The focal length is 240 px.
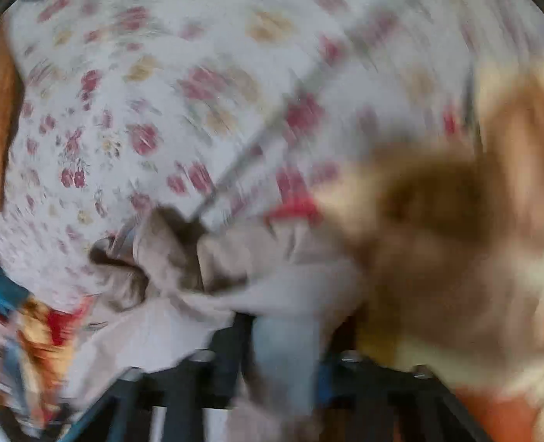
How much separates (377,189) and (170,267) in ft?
0.512

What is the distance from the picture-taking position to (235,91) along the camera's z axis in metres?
0.141

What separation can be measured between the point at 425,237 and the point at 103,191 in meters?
0.269

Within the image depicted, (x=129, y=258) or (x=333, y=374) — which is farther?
(x=129, y=258)

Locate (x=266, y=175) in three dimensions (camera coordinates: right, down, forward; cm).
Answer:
(-0.4, -3.4, 17.4)

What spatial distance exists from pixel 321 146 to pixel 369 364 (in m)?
0.134

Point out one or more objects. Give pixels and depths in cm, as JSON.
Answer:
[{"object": "jacket", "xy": [177, 258], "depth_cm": 17.2}]

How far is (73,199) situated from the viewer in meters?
0.215

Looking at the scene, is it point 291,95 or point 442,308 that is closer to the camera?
point 442,308

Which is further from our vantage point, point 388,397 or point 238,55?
point 238,55

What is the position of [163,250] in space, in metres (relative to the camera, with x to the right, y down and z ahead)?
(-0.084, 0.021, 0.170)

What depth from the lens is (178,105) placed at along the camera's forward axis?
0.151 m

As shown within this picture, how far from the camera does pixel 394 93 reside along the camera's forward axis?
0.126 metres

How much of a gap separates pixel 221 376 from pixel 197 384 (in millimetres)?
11

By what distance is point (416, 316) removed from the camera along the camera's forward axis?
0.093 m

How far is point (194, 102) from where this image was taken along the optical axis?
14.8 cm

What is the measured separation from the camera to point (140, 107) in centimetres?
15.7

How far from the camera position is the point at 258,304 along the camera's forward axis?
4.10 inches
